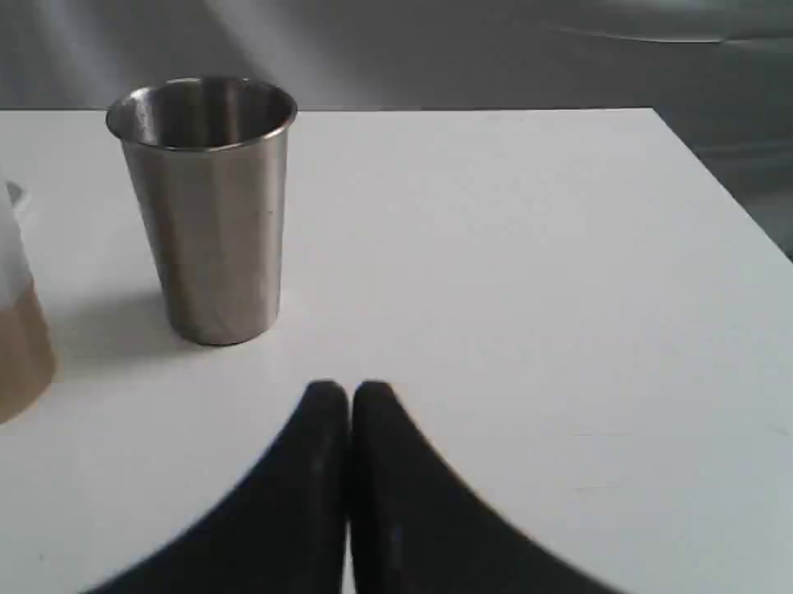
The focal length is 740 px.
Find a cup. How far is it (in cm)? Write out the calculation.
Position in the image: (197, 126)
Edges: (181, 335), (205, 77)
Apparent span = sqrt((205 - 181)^2 + (335 - 77)^2) = 259 px
Real span: about 13.9 cm
Depth = focal length * real span / apparent span = 740 * 13.9 / 259 = 39.7 cm
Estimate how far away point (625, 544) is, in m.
0.309
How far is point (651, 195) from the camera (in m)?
0.575
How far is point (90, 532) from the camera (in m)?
0.302
